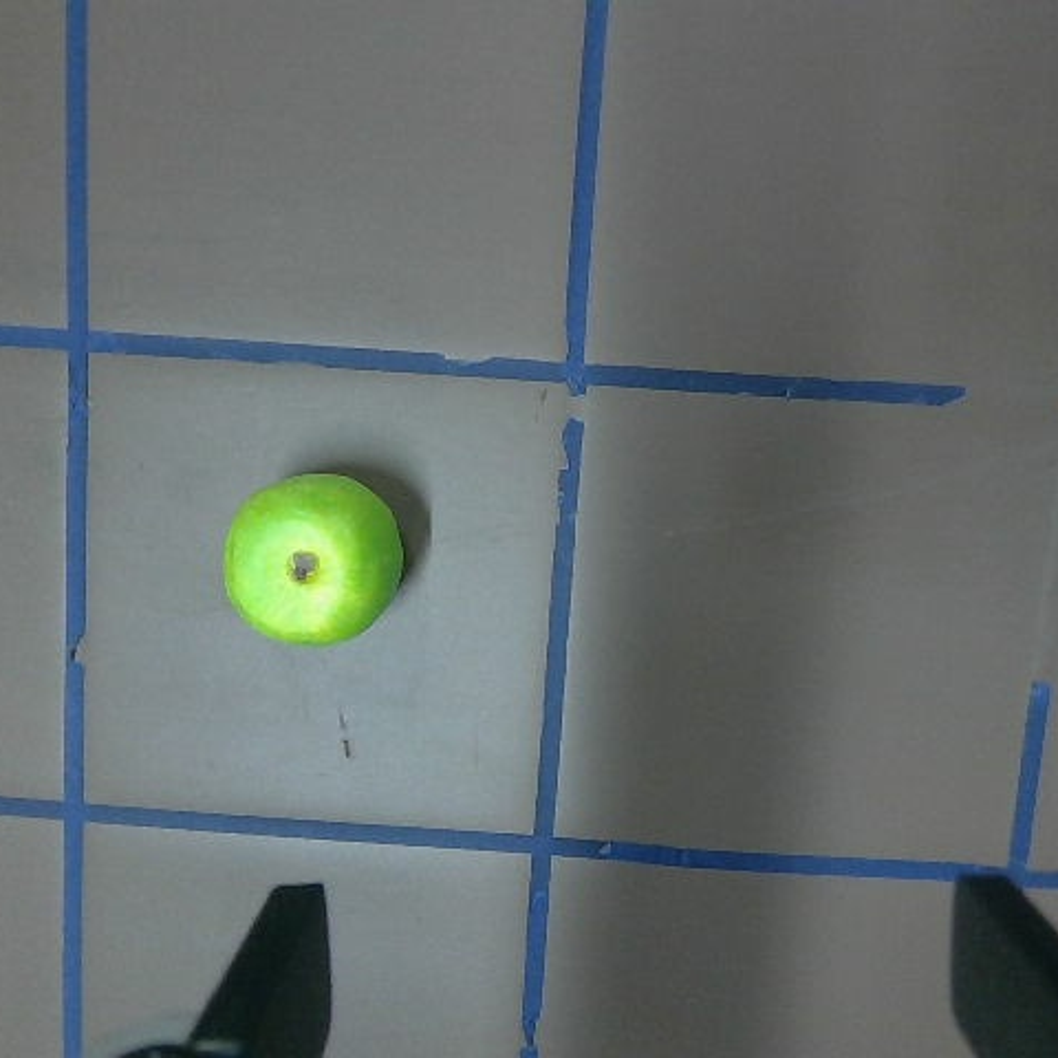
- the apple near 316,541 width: 3.0 inches
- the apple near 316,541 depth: 17.0 inches
